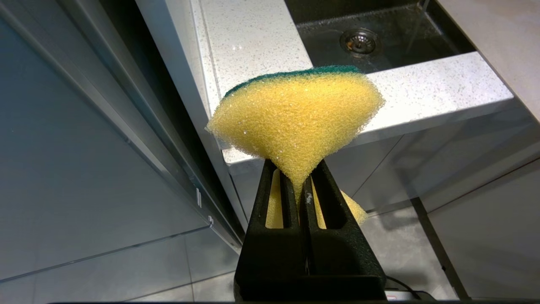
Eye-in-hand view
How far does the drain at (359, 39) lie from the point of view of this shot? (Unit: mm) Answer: 748 millimetres
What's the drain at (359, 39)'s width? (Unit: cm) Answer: 11 centimetres
